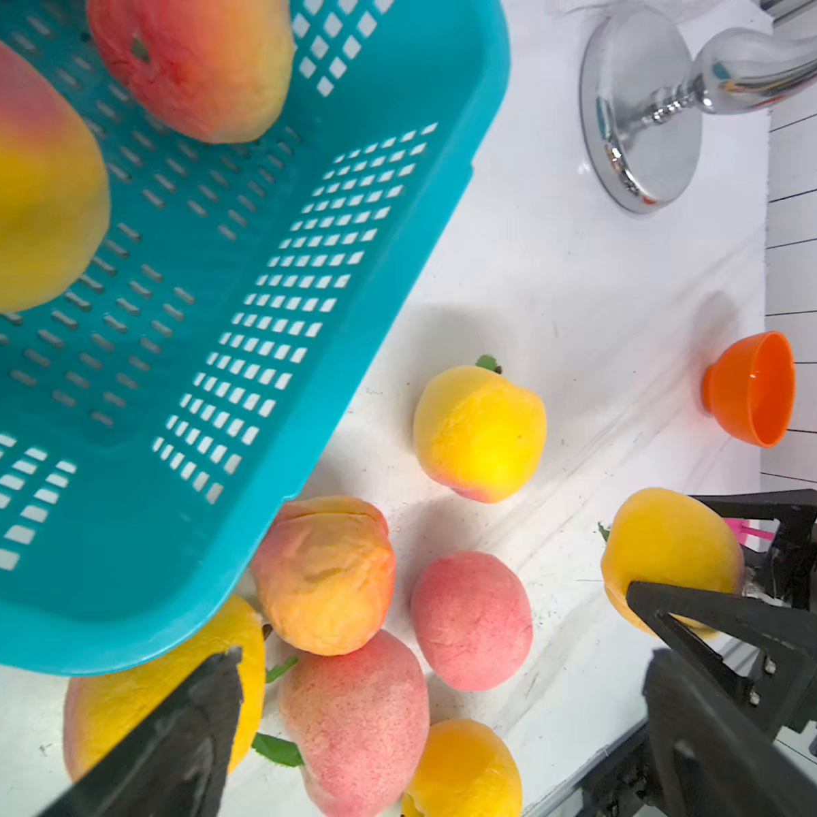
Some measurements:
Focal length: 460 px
Question: which side of the image does the basket at pixel (40, 614) need to move toward to line up with the gripper?
A) left B) right
Answer: B)

Question: Which way — right or left — should the gripper move to back off from the pink-orange peach?
A) left B) right
Answer: B)

Question: In image coordinates, must the basket at pixel (40, 614) move up or down to reach the pink-orange peach?
A) up B) down
Answer: A)

